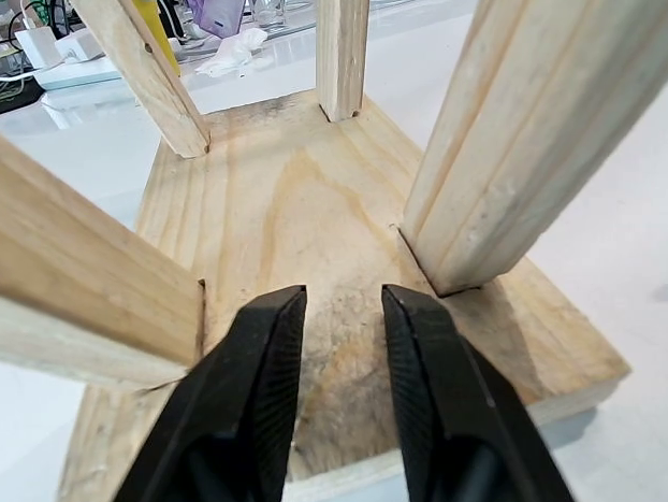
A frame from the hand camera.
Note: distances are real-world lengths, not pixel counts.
[INFO] est. distance the point at (x=209, y=225) to the point at (x=12, y=184): 3.3 in.
[INFO] depth at the point at (x=262, y=355): 2.4 in.
[INFO] the point at (x=209, y=225) depth (from camera): 6.0 in.
[INFO] camera proximity the point at (x=424, y=233) vs the point at (x=12, y=184): The point at (x=12, y=184).
[INFO] the point at (x=52, y=82) depth: 19.1 in.
[INFO] distant one of the point at (x=202, y=63), the point at (x=262, y=157): The point at (x=202, y=63).
